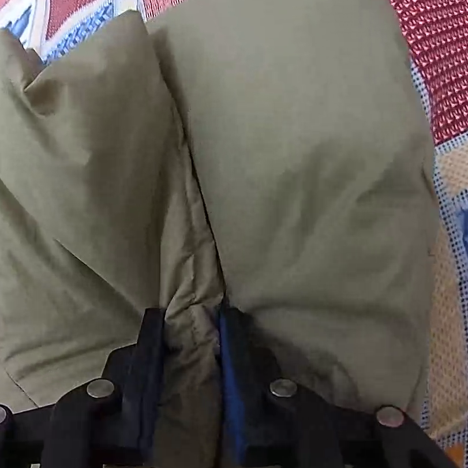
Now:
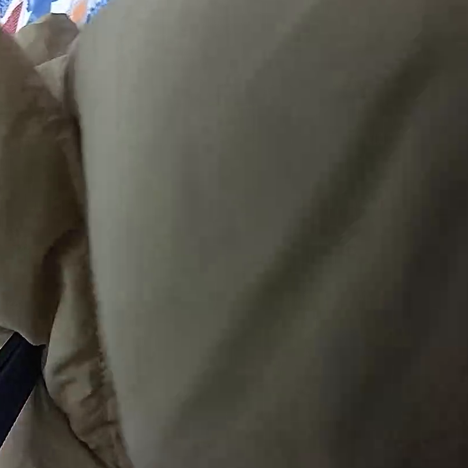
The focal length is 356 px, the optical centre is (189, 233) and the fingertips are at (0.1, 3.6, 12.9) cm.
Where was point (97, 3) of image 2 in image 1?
[54, 50]
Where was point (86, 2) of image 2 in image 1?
[41, 50]
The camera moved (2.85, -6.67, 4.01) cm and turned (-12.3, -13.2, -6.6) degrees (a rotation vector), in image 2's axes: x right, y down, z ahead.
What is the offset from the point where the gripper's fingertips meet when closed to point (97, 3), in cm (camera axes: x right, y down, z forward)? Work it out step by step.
In image 1: (54, 50)
Lens distortion: too large to triangulate
Estimated depth ≈ 21.9 cm
Right of the camera ≈ -6.9 cm
Down from the camera ≈ -17.2 cm
Offset = (right, down, depth) - fingertips = (-6.9, -17.2, 21.9) - (0.1, 3.6, 12.9) = (-7.0, -20.8, 9.0) cm
Between the fingers? no
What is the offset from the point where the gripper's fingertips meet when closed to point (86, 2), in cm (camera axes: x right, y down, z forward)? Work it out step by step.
In image 1: (41, 50)
Lens distortion: too large to triangulate
Estimated depth ≈ 23.2 cm
Right of the camera ≈ -8.3 cm
Down from the camera ≈ -18.4 cm
Offset = (right, down, depth) - fingertips = (-8.3, -18.4, 23.2) - (0.1, 3.6, 12.9) = (-8.4, -22.0, 10.3) cm
Between the fingers? no
